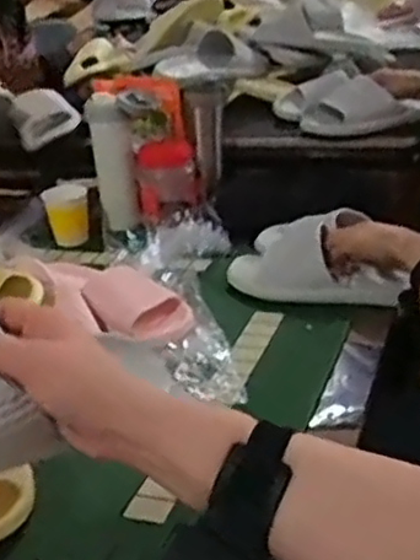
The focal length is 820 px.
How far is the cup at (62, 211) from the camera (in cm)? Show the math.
Opposite edges: (66, 182), (65, 248)
Real size ~ 11.4 cm
Apparent size = sqrt((66 - 65)**2 + (248 - 182)**2) = 66 px
Distance from the camera = focal length * real size / apparent size = 820 * 11.4 / 66 = 141.6 cm
